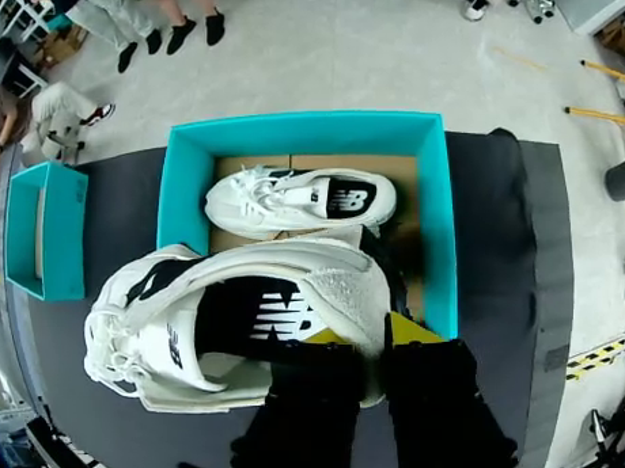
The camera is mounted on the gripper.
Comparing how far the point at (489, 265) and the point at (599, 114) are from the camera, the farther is the point at (599, 114).
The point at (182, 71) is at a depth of 58 inches.
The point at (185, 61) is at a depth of 58 inches.
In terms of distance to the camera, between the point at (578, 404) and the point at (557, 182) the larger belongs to the point at (578, 404).
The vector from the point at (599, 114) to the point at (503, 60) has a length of 27 inches.
